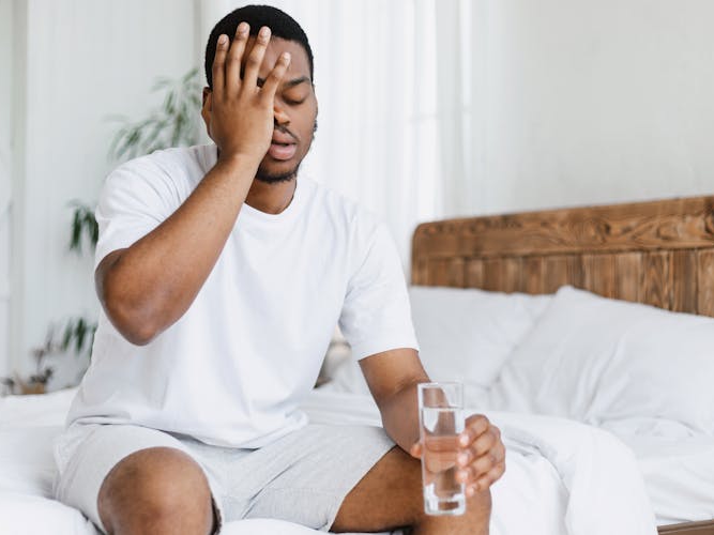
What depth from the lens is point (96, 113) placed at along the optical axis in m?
4.27

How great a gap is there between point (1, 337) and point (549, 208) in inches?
105

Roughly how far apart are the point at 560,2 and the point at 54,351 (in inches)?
108

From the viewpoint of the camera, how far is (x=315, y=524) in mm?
1298

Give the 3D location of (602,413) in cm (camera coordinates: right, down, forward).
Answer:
(59, 35, 219)

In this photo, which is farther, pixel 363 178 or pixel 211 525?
pixel 363 178

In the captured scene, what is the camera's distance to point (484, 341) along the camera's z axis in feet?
8.75

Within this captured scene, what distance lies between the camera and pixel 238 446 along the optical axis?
133cm

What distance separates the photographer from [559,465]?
1.52 metres

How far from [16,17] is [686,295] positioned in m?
3.31

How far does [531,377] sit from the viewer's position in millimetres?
2455

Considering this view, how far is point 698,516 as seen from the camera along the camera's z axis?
1807mm

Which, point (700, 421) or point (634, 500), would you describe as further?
point (700, 421)

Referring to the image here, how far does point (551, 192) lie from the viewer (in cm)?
299

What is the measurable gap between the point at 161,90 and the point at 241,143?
325 cm

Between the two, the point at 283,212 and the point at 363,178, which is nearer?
the point at 283,212

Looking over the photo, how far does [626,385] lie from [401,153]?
59.4 inches

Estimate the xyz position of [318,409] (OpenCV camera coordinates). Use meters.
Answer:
(-0.09, 0.33, 2.14)

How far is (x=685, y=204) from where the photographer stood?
240 centimetres

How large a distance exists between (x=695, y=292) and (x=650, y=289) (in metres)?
0.14

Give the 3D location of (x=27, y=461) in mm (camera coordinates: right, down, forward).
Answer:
(-533, 314, 1468)

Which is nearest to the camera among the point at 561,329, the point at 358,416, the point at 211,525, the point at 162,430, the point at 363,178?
the point at 211,525

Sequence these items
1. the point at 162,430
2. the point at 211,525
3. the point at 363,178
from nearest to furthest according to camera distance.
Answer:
the point at 211,525 → the point at 162,430 → the point at 363,178
